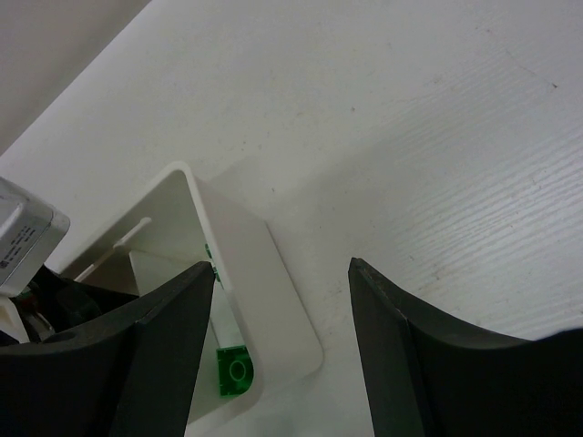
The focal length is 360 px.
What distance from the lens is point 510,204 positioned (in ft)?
0.667

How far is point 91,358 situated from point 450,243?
20.1 centimetres

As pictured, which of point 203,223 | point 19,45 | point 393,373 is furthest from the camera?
point 19,45

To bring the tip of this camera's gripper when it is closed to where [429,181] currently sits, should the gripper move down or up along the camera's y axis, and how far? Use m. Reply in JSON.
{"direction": "up", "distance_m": 0.044}

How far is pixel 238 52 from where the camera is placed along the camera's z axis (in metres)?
0.352

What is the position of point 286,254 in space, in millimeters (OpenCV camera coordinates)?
(-5, 25, 271)

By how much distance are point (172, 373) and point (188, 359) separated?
14mm

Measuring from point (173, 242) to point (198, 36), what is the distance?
0.247 meters

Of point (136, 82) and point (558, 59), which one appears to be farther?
point (136, 82)

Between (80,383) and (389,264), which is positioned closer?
(80,383)

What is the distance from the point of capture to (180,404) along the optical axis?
10.6 cm

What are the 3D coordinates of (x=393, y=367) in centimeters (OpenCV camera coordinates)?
(2.4, 3.5, 8.5)

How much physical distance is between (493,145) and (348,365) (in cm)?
16.3

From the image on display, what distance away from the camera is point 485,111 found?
0.222m

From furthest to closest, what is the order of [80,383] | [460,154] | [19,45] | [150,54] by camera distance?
[19,45] > [150,54] > [460,154] > [80,383]

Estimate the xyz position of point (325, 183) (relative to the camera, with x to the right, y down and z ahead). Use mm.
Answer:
(24, -28, 268)

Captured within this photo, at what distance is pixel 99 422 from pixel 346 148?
0.760 ft

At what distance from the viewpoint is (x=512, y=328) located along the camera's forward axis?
7.49 inches

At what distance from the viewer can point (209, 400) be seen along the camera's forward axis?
227mm

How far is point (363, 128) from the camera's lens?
0.262m

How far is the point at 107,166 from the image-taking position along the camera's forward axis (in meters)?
0.425

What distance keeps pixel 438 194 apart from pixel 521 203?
0.148 ft

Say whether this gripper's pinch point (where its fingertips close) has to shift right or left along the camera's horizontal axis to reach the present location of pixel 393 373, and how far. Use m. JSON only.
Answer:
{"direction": "right", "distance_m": 0.029}

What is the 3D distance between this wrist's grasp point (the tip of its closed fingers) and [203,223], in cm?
6.1

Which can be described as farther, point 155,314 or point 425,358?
point 155,314

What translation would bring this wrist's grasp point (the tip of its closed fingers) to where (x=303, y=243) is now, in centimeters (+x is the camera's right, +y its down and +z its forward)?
(1.3, -0.3, 11.7)

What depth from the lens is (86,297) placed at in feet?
0.617
